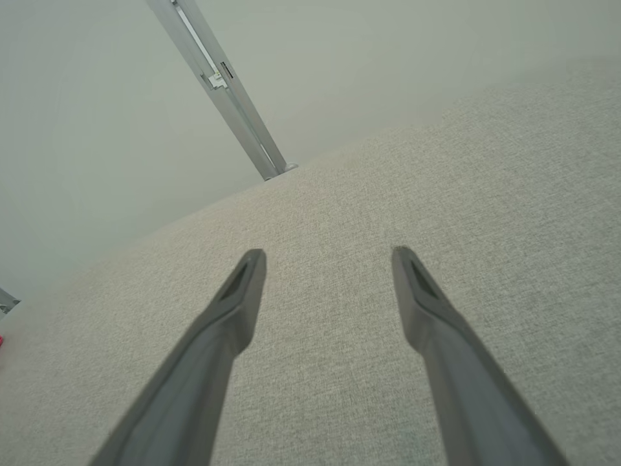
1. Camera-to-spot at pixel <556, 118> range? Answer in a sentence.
The spot at pixel <556, 118> sits about 272 mm away.
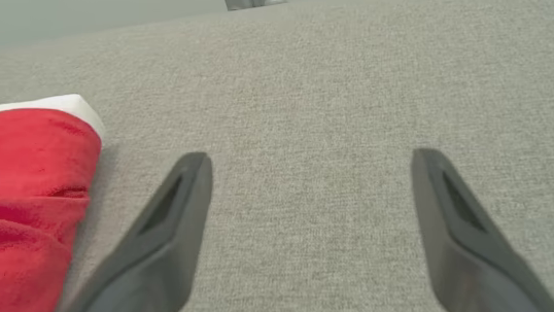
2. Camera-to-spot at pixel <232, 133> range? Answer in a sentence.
The spot at pixel <232, 133> sits about 282 mm away.
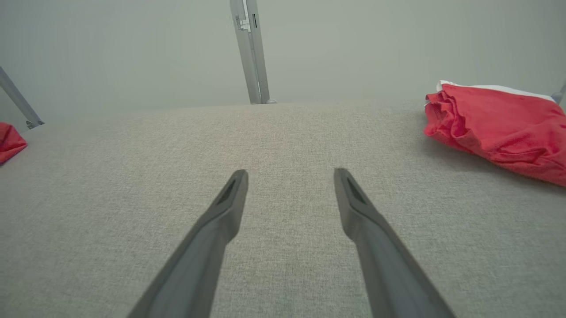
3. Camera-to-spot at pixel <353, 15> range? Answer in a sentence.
The spot at pixel <353, 15> sits about 596 mm away.
